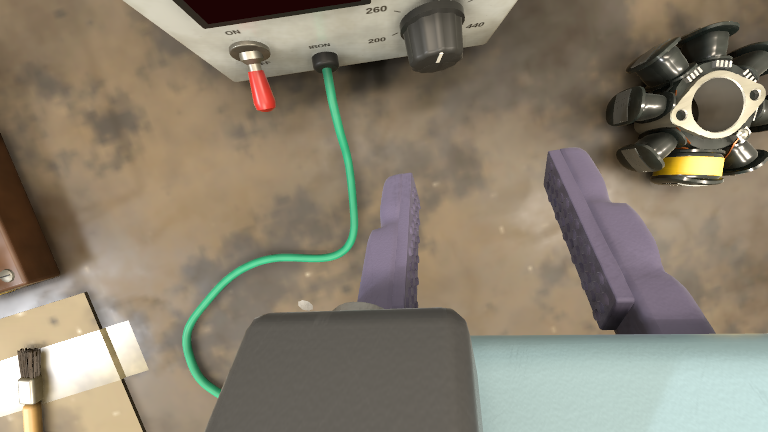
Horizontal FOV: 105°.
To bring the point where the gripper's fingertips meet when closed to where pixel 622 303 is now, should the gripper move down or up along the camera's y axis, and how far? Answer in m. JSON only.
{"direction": "down", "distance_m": 0.030}

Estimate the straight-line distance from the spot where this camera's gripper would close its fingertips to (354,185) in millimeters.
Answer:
74

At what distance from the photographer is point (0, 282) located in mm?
171

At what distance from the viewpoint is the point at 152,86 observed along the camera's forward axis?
0.181 meters

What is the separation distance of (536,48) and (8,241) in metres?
0.329

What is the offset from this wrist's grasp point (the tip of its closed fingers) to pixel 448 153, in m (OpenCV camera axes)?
(0.027, -0.028, 0.070)

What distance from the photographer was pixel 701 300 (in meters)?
0.199

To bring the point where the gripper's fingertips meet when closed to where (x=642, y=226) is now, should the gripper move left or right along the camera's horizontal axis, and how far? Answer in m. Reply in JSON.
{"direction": "right", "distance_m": 0.049}

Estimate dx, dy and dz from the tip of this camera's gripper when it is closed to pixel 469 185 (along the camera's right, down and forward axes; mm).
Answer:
(41, -8, 72)

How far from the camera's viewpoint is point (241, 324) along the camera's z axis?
0.196 m

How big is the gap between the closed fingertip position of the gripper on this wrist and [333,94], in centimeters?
7.9

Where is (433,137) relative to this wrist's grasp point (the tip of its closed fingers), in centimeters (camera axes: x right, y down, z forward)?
(1.8, -3.8, 6.9)

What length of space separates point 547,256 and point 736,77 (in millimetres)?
136

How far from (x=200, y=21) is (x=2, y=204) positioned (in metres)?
0.177

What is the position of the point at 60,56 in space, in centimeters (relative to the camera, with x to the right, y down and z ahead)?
(-19.4, -9.6, 17.9)

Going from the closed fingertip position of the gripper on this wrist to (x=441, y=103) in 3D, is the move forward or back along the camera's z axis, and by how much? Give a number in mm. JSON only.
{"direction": "forward", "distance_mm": 67}

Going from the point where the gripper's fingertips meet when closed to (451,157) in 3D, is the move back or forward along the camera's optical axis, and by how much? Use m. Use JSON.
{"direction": "forward", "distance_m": 0.070}

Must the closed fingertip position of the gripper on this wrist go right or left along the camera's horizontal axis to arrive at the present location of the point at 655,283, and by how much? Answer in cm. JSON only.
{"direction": "right", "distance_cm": 4.4}

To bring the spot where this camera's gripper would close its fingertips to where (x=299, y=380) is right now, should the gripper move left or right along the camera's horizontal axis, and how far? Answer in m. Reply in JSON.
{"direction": "left", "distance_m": 0.023}

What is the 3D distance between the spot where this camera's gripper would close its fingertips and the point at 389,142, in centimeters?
7.8
